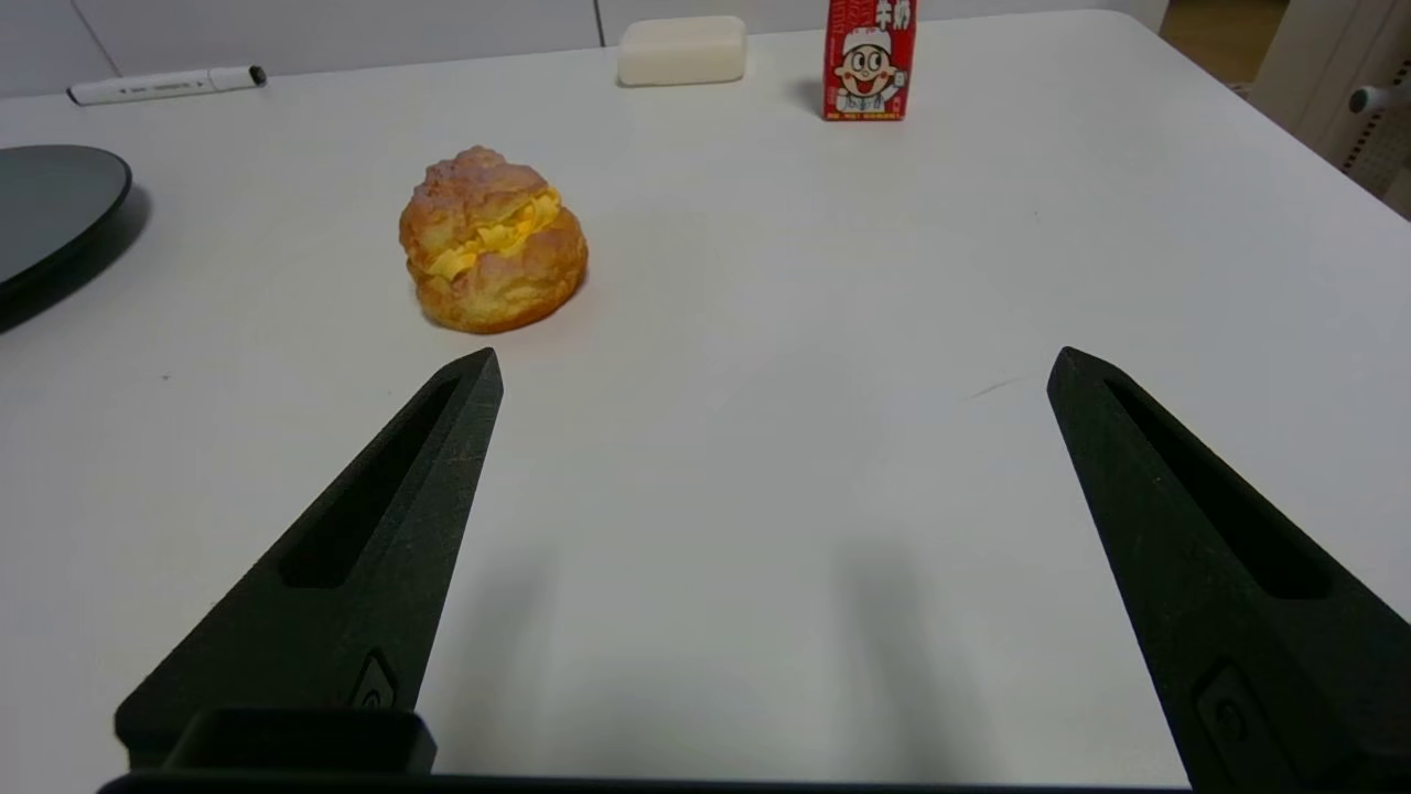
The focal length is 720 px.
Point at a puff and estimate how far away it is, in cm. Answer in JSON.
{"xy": [492, 233], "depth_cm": 28.2}
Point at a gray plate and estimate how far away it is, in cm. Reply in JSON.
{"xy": [66, 183], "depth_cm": 42.1}
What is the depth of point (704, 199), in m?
0.39
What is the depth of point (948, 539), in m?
0.21
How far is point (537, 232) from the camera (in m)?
0.29
